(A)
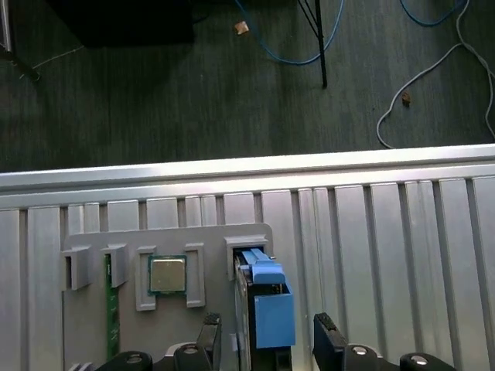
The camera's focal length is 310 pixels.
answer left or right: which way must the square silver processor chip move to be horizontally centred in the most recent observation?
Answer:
right
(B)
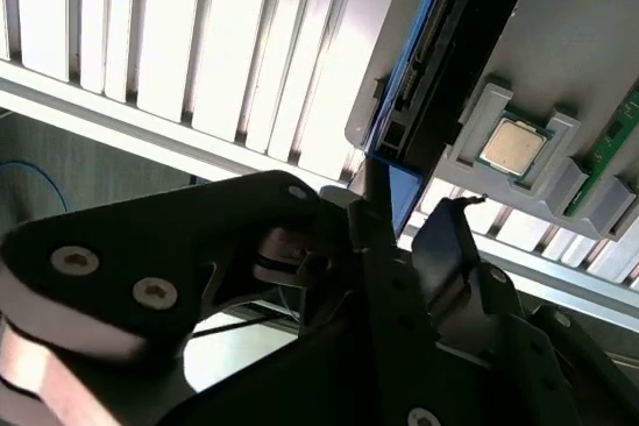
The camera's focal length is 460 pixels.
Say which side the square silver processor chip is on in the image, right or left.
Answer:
right
